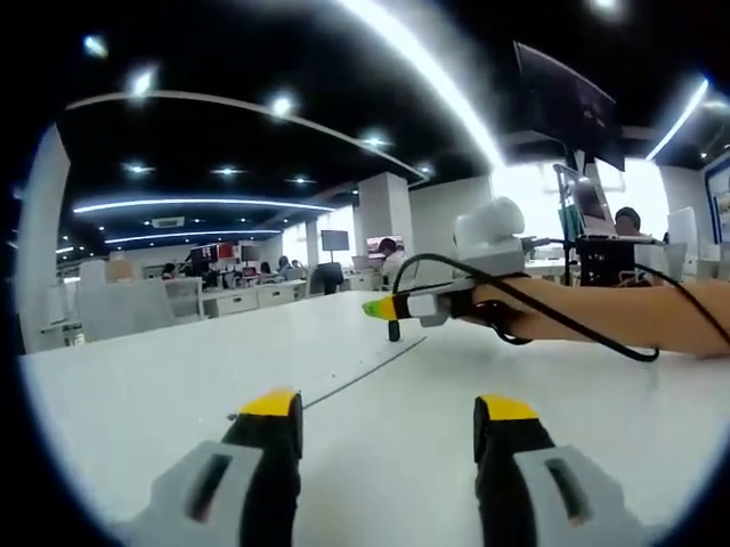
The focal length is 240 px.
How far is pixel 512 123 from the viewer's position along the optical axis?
254.6 cm

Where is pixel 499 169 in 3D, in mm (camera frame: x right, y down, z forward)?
(2284, -2179, 3953)

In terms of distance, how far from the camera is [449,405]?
0.562ft

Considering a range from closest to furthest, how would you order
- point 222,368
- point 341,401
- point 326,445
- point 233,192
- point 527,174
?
1. point 326,445
2. point 341,401
3. point 222,368
4. point 527,174
5. point 233,192

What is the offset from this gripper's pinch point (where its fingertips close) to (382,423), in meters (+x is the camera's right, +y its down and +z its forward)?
(0.003, 0.057, 0.034)

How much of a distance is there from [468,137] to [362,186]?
2.32m

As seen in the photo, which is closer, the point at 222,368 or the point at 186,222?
the point at 222,368

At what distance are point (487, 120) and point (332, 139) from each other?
2.35 metres

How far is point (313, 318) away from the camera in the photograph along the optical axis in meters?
0.56

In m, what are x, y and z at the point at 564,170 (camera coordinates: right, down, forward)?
(0.598, -0.363, 0.561)

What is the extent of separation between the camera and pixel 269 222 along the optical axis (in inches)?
220.55

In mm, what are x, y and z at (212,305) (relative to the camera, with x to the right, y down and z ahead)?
(-1480, 221, 1720)

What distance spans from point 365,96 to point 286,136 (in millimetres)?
1401

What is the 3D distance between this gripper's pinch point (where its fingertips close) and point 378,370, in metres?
0.14

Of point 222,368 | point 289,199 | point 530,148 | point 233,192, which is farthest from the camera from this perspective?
point 289,199

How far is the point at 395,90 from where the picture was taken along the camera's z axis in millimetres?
2182

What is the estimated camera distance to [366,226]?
4.63 metres

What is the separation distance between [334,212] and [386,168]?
79.94 inches

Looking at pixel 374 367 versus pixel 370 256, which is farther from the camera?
pixel 370 256

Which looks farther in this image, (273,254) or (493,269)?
(273,254)

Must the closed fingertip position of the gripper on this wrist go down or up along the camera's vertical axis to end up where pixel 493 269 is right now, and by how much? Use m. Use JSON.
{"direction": "up", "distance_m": 0.061}

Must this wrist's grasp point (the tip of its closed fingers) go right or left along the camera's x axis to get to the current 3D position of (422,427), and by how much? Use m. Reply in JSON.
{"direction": "right", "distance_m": 0.031}

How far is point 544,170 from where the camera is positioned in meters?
3.34

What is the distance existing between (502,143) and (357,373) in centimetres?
419.6

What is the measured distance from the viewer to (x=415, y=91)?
2200 mm

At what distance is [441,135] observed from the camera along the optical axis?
3199 millimetres

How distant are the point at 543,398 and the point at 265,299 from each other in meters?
2.27
